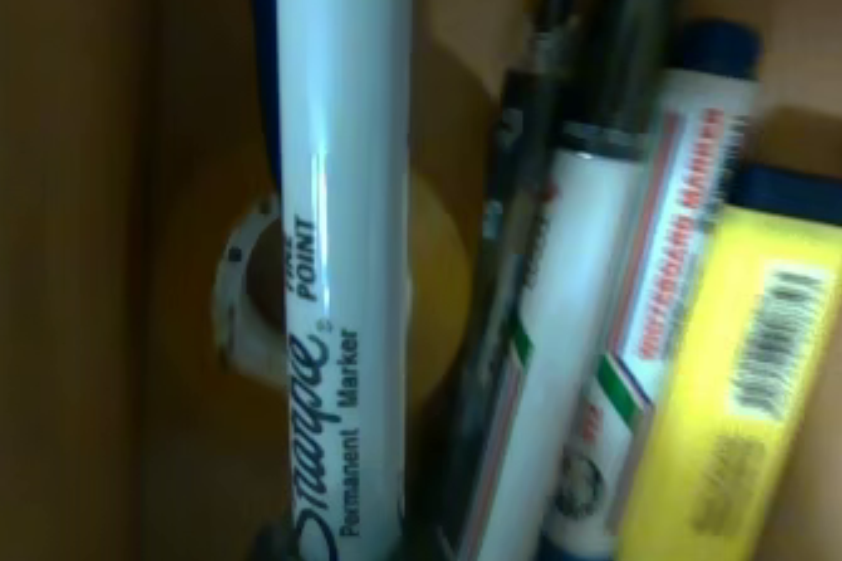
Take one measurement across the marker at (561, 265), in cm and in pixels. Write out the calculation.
Real span ≈ 1.4 cm
Edge pixels: (530, 258), (611, 278)
Span in pixels = √((611 - 530)² + (278 - 258)²) = 83 px
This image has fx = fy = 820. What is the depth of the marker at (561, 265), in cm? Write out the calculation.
Distance from the camera = focal length × real span / span in pixels = 820 × 1.4 / 83 = 13.8 cm
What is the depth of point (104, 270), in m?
0.127
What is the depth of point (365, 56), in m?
0.072
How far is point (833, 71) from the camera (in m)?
0.146
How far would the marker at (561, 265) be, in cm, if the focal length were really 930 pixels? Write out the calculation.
Distance from the camera = focal length × real span / span in pixels = 930 × 1.4 / 83 = 15.7 cm
